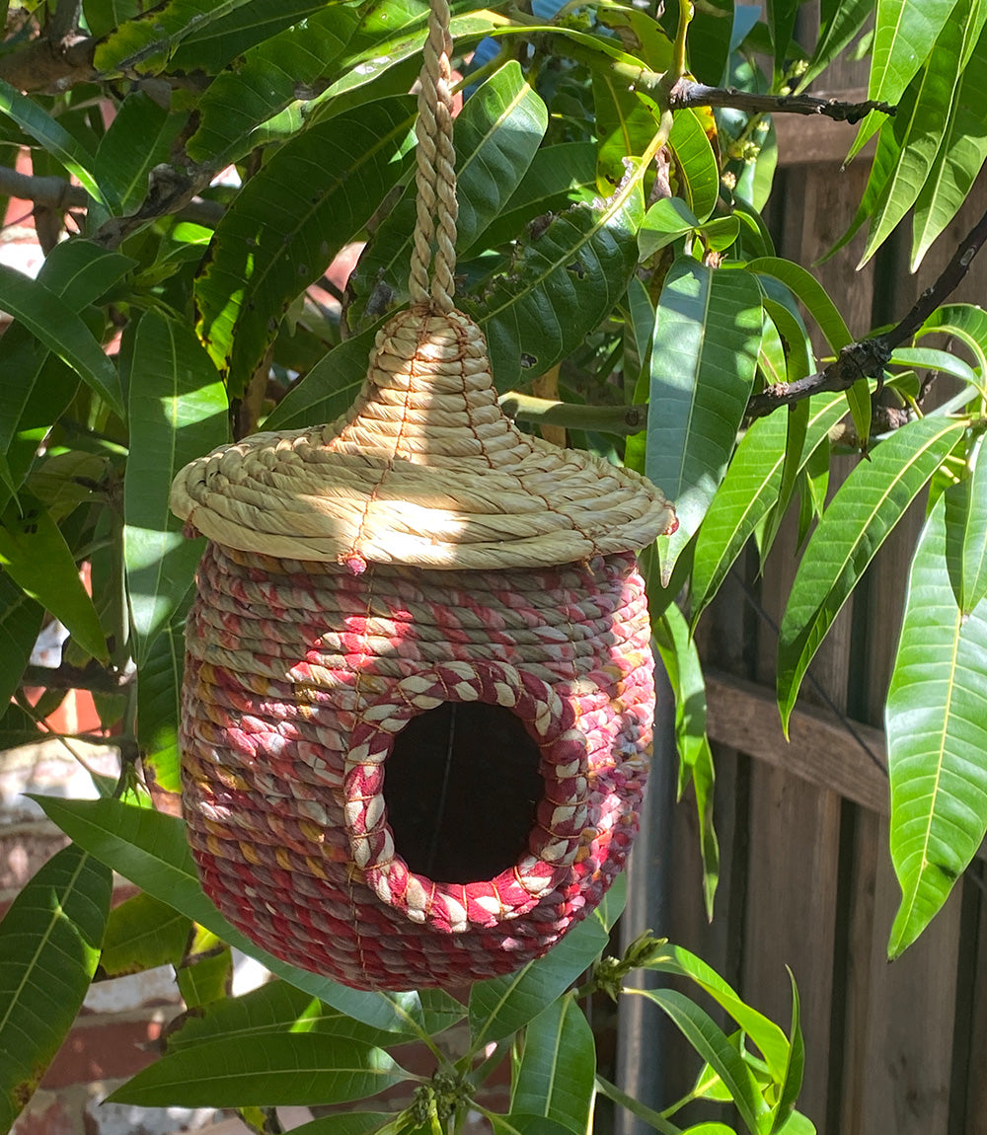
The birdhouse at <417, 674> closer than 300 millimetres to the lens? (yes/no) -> no
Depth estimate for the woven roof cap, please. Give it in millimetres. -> 569 millimetres
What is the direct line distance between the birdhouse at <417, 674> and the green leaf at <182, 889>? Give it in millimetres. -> 224 millimetres
